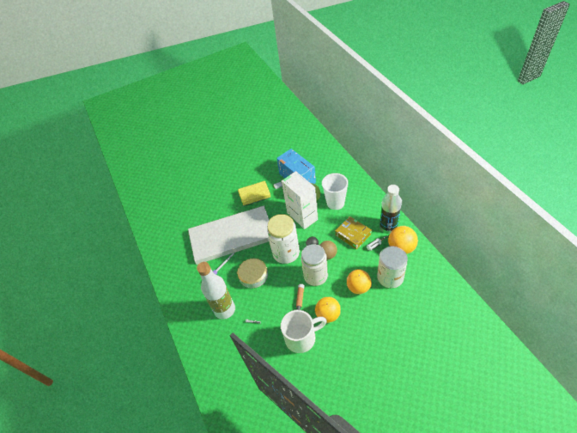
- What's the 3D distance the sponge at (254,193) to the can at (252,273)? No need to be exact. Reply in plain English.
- About 1 foot apart.
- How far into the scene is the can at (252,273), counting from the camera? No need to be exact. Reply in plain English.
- That's 4 feet.
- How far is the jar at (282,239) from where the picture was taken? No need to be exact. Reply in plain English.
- I'd say 4 feet.
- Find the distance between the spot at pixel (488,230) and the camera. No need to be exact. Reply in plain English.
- That's 4 feet.
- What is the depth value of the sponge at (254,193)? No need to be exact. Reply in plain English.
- Roughly 5 feet from the viewpoint.
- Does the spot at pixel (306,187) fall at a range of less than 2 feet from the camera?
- Nope.
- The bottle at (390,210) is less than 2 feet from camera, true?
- Nope.
